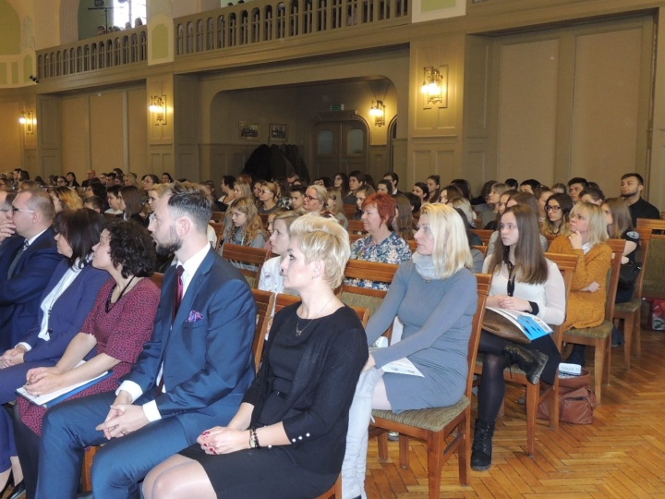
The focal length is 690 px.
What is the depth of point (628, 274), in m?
4.748
